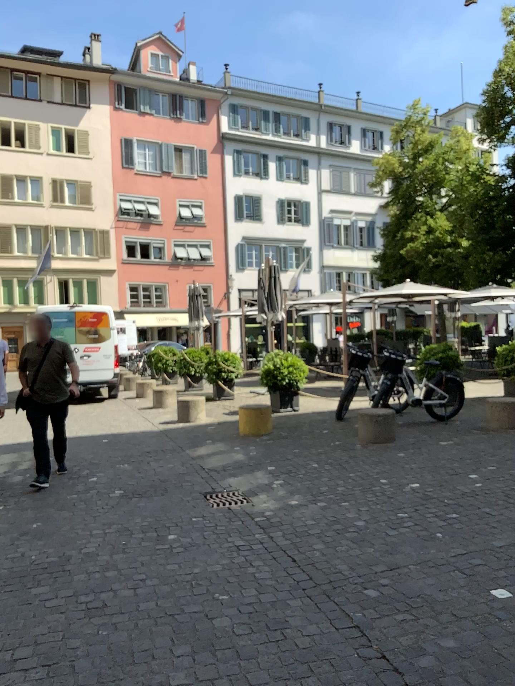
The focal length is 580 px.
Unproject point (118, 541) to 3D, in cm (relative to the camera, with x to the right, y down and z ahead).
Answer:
(-99, 142, 408)

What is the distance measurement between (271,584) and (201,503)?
5.77ft

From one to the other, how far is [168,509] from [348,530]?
1555mm

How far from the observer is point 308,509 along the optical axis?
4738 mm

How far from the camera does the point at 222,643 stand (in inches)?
106

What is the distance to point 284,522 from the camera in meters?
4.43

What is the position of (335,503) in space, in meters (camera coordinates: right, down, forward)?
(0.64, 1.37, 4.84)

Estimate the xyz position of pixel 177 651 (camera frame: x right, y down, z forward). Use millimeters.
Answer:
(-370, 1408, 2615)

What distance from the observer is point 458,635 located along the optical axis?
2.68m

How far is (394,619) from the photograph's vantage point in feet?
9.38

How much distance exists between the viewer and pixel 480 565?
3410mm

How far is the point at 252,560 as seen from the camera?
3.69 m

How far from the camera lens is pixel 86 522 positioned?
178 inches

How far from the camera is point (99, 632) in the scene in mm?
2789
